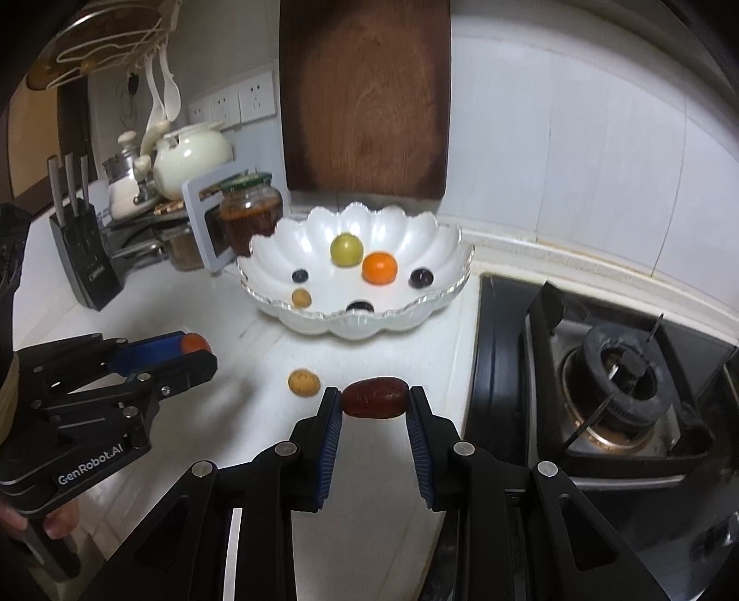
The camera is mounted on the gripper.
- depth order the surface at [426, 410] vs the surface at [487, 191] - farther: surface at [487, 191]
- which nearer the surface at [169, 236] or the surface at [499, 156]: surface at [499, 156]
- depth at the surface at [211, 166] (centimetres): 38
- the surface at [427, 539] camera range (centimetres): 15
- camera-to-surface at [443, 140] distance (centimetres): 32
